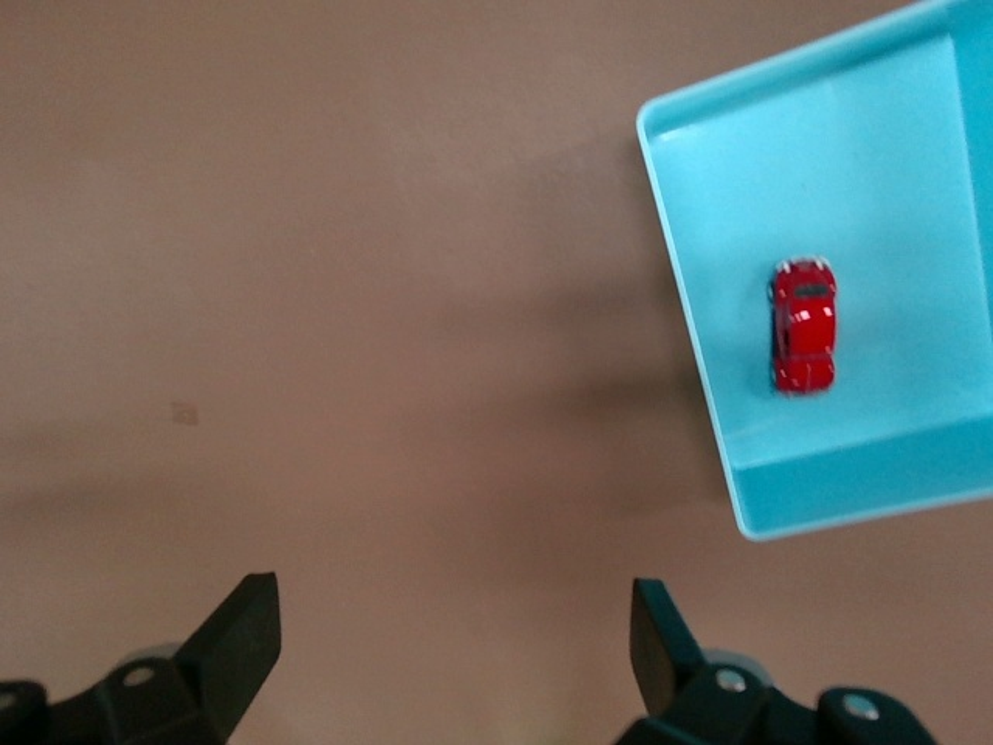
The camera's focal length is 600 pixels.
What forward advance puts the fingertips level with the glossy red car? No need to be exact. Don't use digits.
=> twelve inches
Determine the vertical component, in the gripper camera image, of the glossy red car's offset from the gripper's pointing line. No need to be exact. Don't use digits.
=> three inches up
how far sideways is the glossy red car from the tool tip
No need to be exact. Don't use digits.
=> ten inches to the right
